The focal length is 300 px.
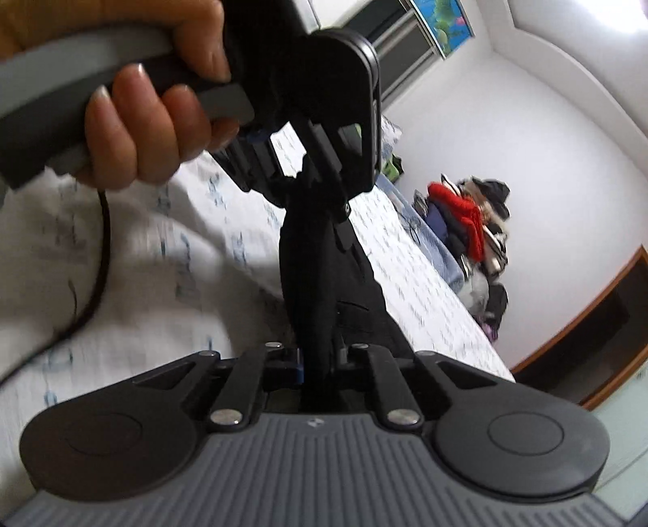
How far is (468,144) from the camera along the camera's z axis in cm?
269.9

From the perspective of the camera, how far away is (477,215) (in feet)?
6.68

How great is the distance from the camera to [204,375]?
0.07 meters

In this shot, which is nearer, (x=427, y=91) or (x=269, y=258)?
(x=269, y=258)

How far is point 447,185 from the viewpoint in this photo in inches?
97.82

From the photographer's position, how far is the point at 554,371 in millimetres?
2832

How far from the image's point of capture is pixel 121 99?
8.0 centimetres

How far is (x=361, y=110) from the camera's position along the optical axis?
11.1cm

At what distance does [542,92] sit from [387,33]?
1.80 metres

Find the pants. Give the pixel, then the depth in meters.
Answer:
(320, 276), 0.163 meters

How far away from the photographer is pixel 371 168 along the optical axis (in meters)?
0.14

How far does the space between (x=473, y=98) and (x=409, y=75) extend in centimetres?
78.7

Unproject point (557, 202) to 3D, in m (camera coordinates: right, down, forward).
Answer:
(2.227, -0.533, 2.119)

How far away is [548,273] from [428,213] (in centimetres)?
133.4

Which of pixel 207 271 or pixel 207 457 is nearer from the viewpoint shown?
pixel 207 457

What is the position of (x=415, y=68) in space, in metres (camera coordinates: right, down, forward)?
(1.001, -1.983, 2.545)

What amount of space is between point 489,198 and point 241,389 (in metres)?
2.62
